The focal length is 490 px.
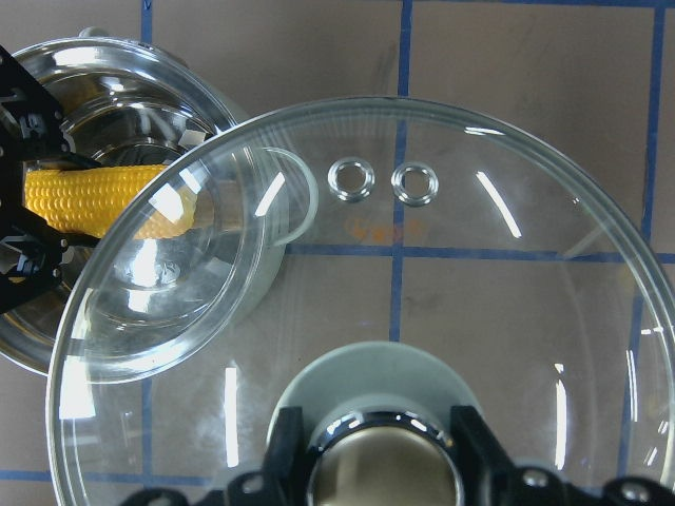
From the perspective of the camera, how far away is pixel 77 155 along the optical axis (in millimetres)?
332

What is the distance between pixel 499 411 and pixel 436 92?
1.003 ft

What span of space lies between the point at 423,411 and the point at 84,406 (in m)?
0.147

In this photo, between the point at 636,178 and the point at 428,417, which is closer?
the point at 428,417

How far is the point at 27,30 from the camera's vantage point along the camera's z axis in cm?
45.5

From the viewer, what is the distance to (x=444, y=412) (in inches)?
5.71

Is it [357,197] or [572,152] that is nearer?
[357,197]

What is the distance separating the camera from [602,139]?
0.456 meters

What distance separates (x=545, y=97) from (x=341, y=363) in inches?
15.61

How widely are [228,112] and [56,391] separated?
0.673 feet

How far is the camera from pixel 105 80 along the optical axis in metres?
0.362

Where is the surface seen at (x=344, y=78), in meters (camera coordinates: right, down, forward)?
(0.000, -0.160, 0.455)

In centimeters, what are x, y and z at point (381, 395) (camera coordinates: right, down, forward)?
(1.1, 4.4, 14.6)

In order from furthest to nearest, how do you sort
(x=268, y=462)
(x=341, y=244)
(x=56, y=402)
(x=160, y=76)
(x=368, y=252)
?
(x=368, y=252)
(x=341, y=244)
(x=160, y=76)
(x=56, y=402)
(x=268, y=462)

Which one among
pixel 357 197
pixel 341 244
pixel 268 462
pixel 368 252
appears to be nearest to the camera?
pixel 268 462

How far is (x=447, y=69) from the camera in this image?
0.453 metres

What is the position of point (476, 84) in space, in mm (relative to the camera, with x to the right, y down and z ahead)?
(123, -154, 453)

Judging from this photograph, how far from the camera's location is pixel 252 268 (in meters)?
0.287

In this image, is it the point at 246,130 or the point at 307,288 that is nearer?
the point at 246,130

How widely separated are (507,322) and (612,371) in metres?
0.102

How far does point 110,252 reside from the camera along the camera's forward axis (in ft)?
0.664

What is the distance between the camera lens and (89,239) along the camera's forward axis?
0.331m

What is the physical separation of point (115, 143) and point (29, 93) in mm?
140
